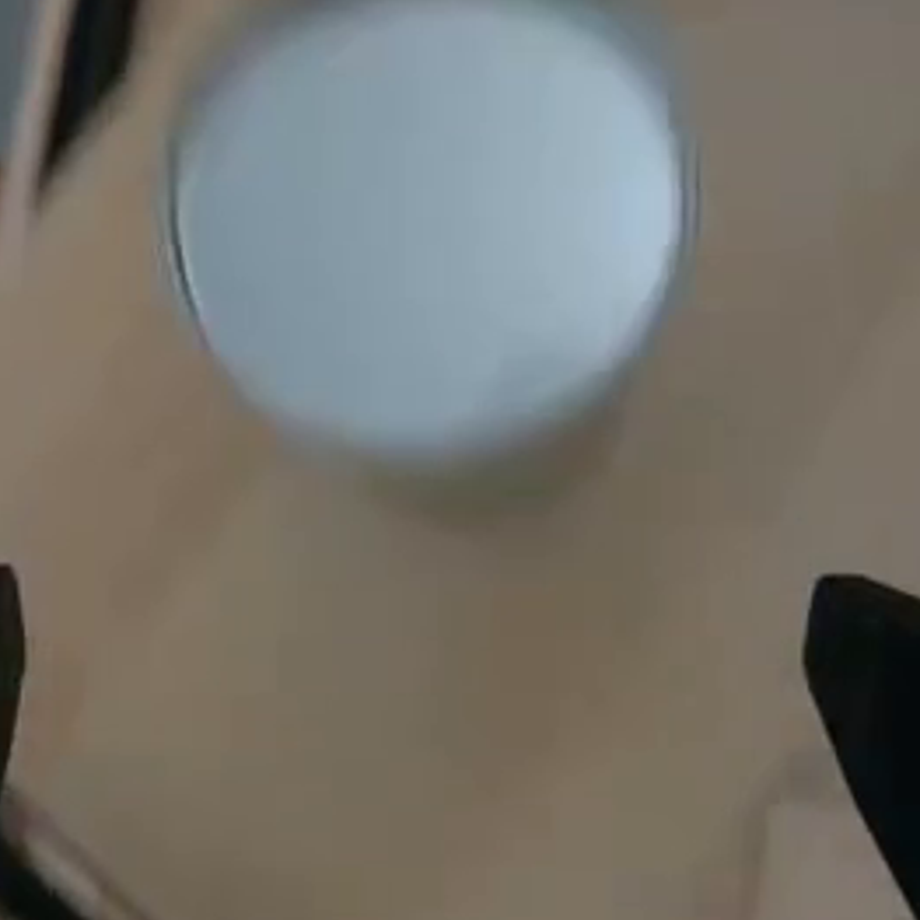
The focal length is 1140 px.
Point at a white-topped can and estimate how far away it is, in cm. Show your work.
Location: (432, 211)
Edge pixels: (169, 218), (683, 218)
Apparent size = 683 - 169 = 514 px
Actual size ≈ 6.4 cm
Distance = focal length * actual size / apparent size = 1140 * 6.4 / 514 = 14.2 cm
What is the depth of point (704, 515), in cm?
21.9
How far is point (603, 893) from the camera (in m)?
0.213
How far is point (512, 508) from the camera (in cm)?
22.6
